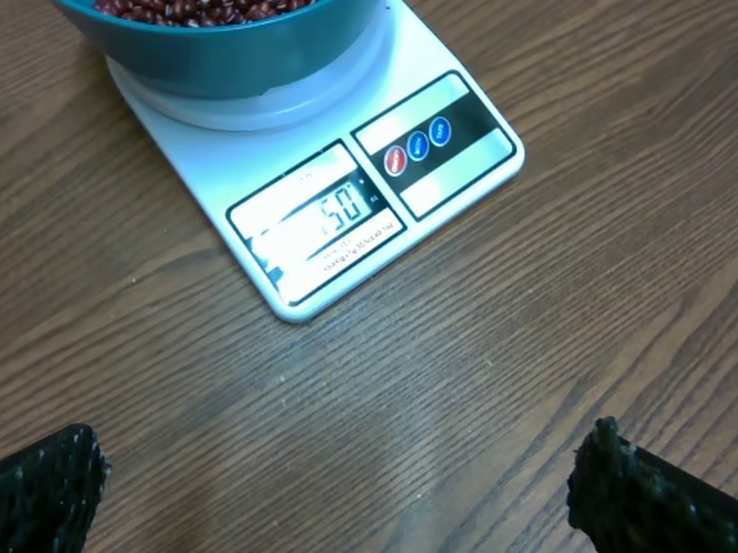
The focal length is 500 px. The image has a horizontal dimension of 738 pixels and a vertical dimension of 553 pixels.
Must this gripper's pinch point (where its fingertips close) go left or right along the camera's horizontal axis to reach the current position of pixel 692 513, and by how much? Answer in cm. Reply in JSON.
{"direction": "right", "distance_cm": 4.9}

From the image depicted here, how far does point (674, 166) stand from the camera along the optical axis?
0.28 meters

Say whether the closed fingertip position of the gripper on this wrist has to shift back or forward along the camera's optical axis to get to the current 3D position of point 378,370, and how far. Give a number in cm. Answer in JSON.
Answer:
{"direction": "forward", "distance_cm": 14.0}

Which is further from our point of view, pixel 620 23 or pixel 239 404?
pixel 620 23

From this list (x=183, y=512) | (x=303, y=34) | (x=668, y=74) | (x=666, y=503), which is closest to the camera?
(x=666, y=503)

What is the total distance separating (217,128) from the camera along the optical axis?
0.767 ft

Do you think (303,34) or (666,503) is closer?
(666,503)

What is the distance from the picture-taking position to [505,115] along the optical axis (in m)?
0.28

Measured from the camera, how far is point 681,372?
247mm

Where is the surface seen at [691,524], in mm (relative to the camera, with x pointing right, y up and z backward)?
(44, -34, -69)

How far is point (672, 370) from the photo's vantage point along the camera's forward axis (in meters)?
0.25

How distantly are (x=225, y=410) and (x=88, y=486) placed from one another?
138 millimetres

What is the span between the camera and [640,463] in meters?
0.08

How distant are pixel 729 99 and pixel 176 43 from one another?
12.01 inches

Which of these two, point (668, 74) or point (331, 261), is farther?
point (668, 74)

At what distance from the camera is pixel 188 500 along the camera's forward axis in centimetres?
21.3

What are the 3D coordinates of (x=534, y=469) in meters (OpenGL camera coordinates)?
(0.075, -0.088, -0.229)

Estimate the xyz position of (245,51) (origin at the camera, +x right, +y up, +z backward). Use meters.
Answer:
(-0.045, 0.081, -0.177)

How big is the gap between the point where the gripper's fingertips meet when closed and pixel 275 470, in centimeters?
13.9

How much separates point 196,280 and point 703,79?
0.31 m

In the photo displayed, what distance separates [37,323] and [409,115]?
0.21 meters

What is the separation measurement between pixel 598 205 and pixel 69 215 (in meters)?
0.28

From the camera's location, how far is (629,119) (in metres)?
0.29

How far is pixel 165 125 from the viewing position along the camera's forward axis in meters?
0.24

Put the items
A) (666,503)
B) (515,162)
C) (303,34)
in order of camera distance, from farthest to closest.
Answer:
1. (515,162)
2. (303,34)
3. (666,503)

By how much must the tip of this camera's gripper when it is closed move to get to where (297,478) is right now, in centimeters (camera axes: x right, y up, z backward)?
(-2.7, -5.5, -12.4)

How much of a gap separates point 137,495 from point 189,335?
0.237 feet
